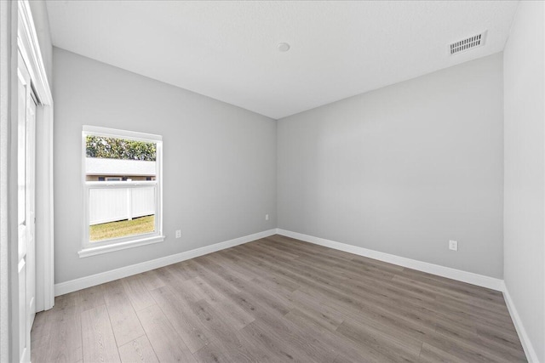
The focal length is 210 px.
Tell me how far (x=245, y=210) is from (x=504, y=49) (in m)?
4.15

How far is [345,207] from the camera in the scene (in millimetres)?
3760

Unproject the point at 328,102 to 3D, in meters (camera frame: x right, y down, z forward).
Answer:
(1.03, -1.46, 3.93)

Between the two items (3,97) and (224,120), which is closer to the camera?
(3,97)

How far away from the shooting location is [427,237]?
2.88 m

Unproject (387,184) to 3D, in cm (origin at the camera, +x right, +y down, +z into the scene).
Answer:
(176, 5, 324)

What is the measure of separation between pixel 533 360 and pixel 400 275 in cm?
140

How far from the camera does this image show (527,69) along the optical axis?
164 cm

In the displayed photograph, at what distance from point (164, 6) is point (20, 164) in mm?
1602

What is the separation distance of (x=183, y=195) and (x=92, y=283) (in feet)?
4.81

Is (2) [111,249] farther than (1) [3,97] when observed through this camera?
Yes

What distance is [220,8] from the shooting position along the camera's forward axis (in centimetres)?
184

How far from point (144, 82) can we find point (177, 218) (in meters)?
1.99

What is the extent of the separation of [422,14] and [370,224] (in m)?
2.68

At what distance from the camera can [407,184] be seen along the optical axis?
3043mm

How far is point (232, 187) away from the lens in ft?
13.2

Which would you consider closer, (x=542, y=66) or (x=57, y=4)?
(x=542, y=66)

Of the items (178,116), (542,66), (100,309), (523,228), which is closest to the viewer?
(542,66)

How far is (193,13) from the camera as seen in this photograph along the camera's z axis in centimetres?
189

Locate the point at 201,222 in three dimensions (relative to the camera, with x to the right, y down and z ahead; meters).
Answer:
(-1.18, 0.68, 3.54)

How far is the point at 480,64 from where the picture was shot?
98.3 inches

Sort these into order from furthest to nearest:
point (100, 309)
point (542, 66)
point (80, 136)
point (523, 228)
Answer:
point (80, 136) → point (100, 309) → point (523, 228) → point (542, 66)

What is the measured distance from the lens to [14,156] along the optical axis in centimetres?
79
